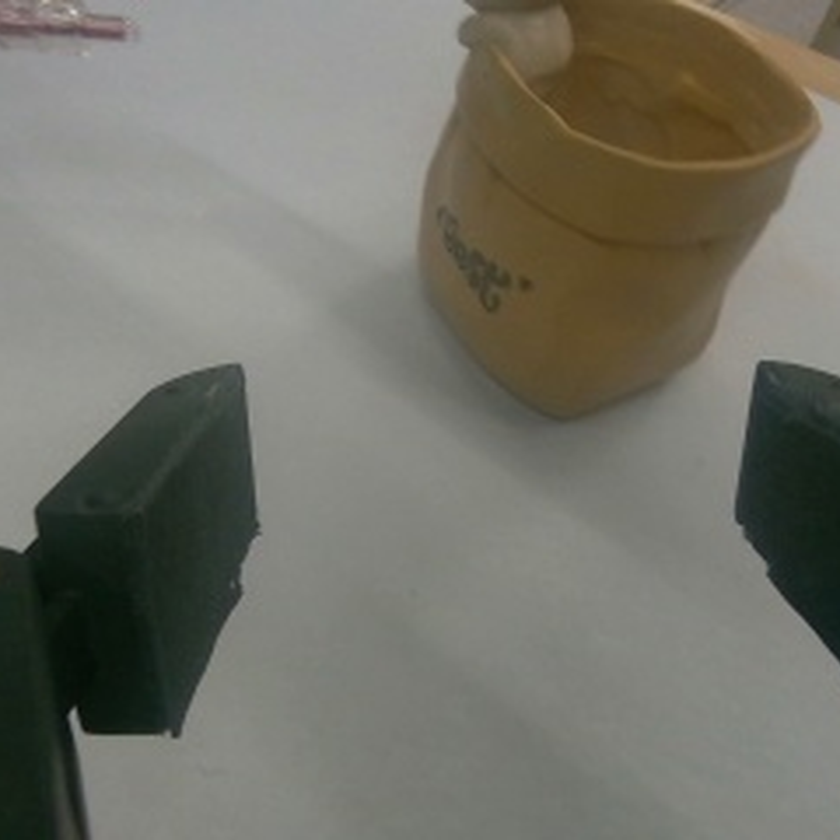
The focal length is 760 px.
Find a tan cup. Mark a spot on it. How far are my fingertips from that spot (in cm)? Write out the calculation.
Where the fingertips would meet: at (503, 464), depth ~ 11.2 cm
Tan cup: at (610, 169), depth ~ 14.1 cm
Forward = object depth - fingertip depth = 14.1 - 11.2 = 2.9 cm
Right of the fingertips ~ 2.2 cm
Down from the fingertips ~ -5.3 cm
Total distance = sqrt(forward**2 + right**2 + down**2) = sqrt(2.9**2 + 2.2**2 + (-5.3)**2) = 6.4 cm
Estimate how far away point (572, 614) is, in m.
0.163
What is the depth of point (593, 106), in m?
0.200
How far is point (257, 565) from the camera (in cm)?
16.1
